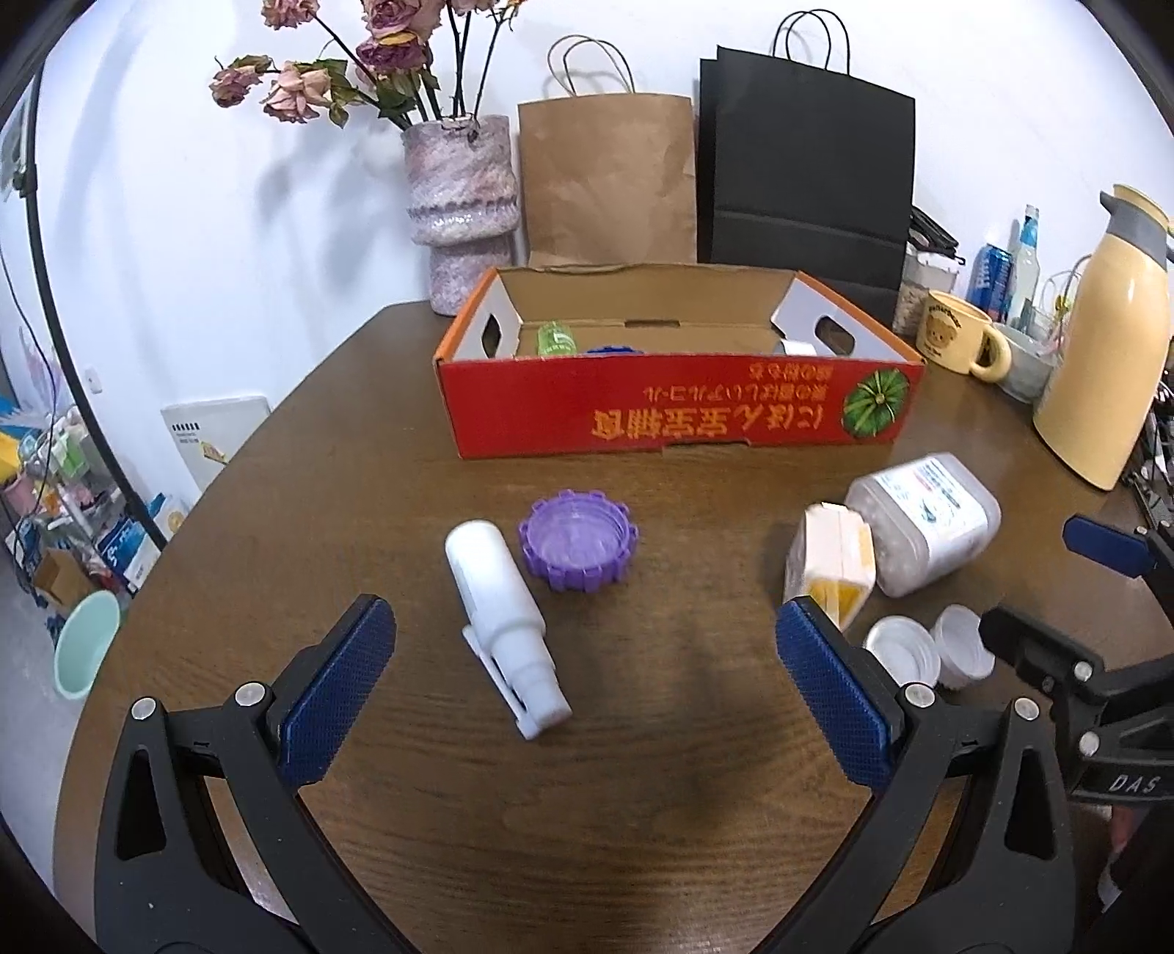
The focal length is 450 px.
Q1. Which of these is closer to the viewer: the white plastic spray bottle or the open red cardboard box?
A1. white plastic spray bottle

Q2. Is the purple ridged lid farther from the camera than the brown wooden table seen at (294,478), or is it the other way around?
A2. brown wooden table

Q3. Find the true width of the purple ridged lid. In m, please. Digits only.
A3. 0.053

